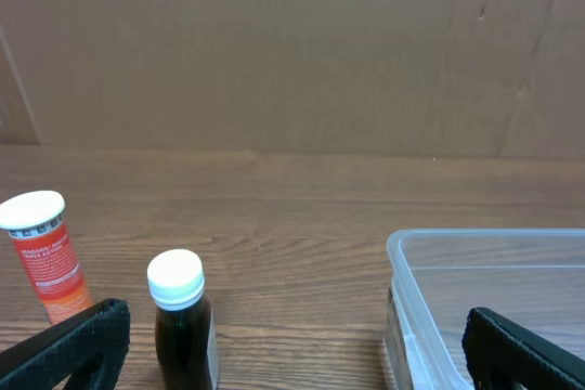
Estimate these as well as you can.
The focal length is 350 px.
- the white cap seen at (28, 210) z-depth: 0.199 meters
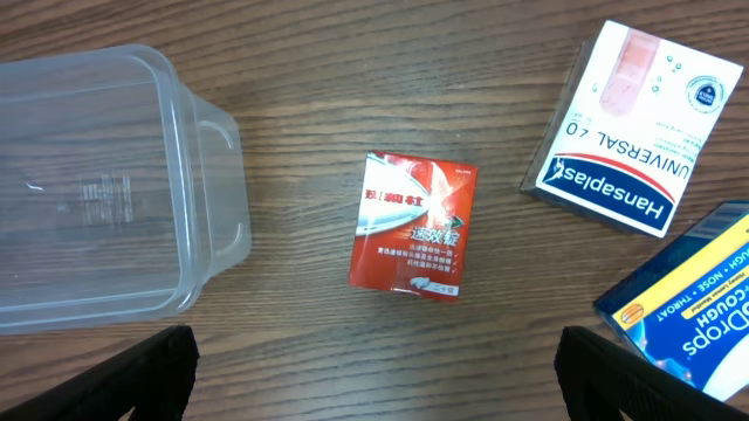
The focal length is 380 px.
- the red packet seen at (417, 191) z-depth: 0.237 meters
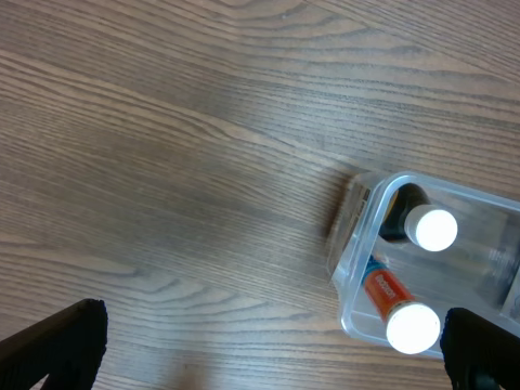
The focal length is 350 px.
- the container seen at (458, 276) z-depth: 0.376 meters
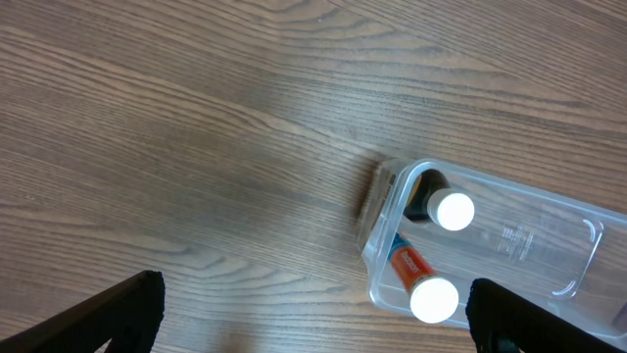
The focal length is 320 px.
- the container seen at (541, 243) z-depth: 0.385 meters
